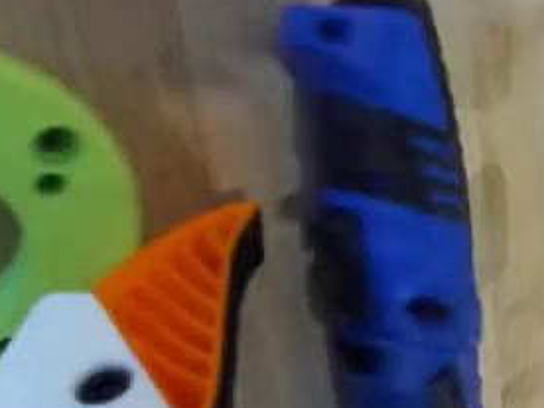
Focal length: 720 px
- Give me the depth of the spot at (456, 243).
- It's roughly 18.7 centimetres from the lens.
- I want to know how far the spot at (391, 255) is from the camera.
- Roughly 17.5 centimetres from the viewpoint.
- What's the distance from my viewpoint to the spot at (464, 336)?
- It's about 19.3 centimetres away.
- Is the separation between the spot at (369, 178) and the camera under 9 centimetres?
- no
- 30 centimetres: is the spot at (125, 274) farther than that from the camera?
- no
